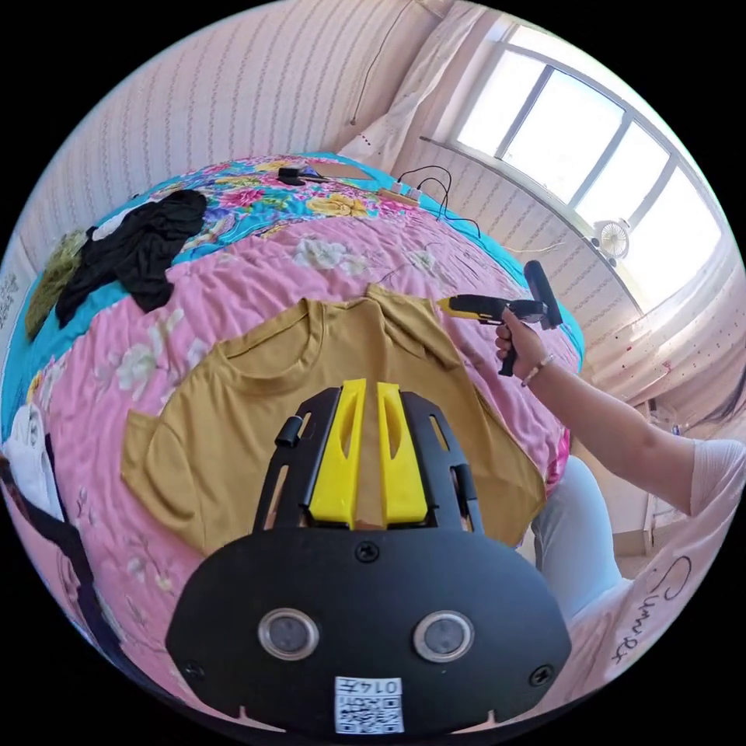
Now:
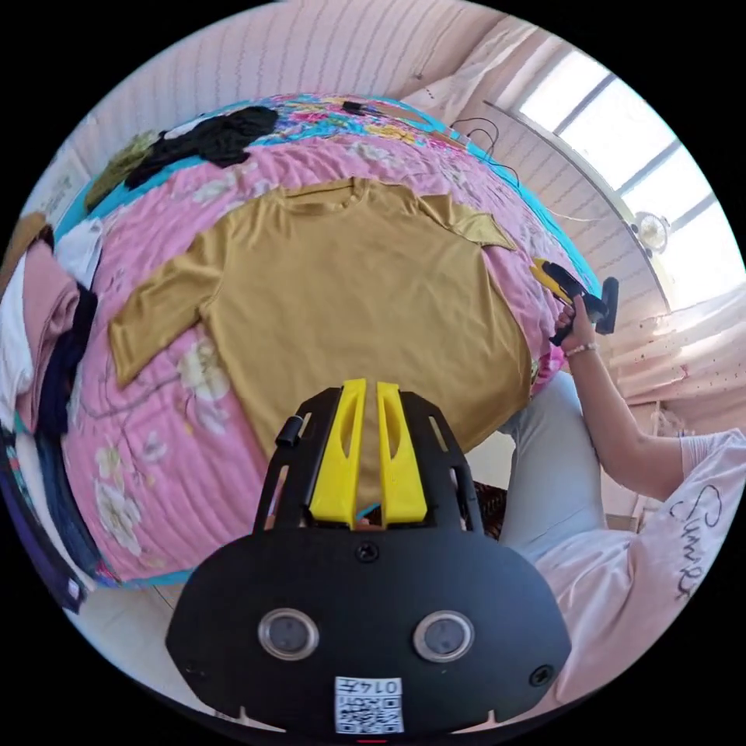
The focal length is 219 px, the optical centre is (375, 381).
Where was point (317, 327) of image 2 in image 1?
hidden
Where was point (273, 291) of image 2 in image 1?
hidden
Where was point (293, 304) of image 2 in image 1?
hidden
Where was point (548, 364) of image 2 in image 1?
[555, 469]
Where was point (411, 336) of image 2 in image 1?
hidden
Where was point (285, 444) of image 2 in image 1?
on the gripper
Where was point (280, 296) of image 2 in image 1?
hidden
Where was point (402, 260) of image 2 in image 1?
hidden
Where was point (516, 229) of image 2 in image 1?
hidden
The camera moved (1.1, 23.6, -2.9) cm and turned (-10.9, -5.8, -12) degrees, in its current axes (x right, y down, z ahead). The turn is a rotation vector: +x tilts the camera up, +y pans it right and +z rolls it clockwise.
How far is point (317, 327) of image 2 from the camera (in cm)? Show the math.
In image 1: hidden, so can't triangulate
Depth ~ 25.7 cm
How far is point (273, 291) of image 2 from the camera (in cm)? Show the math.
In image 1: hidden, so can't triangulate
Depth ~ 25.4 cm
